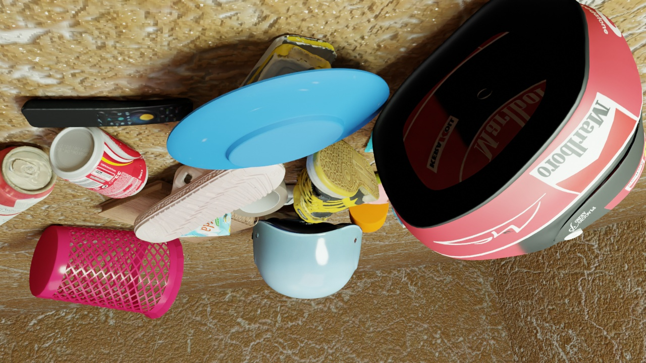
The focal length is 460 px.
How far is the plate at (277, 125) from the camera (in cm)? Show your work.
Edges: (167, 150), (388, 87)
Actual size parallel to the image plane: about 23.1 cm
Size in pixels = sqrt((388 - 167)^2 + (150 - 87)^2) = 230 px
Depth = focal length * actual size / size in pixels = 460 * 23.1 / 230 = 46.2 cm
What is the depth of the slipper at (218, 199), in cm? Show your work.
Edges: (135, 234), (283, 164)
Actual size parallel to the image plane: about 23.4 cm
Size in pixels = sqrt((283 - 135)^2 + (234 - 164)^2) = 164 px
Depth = focal length * actual size / size in pixels = 460 * 23.4 / 164 = 65.6 cm
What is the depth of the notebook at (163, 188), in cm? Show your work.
Edges: (99, 204), (255, 220)
Actual size parallel to the image plane: about 27.0 cm
Size in pixels = sqrt((255 - 99)^2 + (220 - 204)^2) = 157 px
Depth = focal length * actual size / size in pixels = 460 * 27.0 / 157 = 79.1 cm
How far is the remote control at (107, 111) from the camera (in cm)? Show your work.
Edges: (21, 112), (190, 112)
Actual size parallel to the image plane: about 16.7 cm
Size in pixels = 190 - 21 = 169 px
Depth = focal length * actual size / size in pixels = 460 * 16.7 / 169 = 45.5 cm
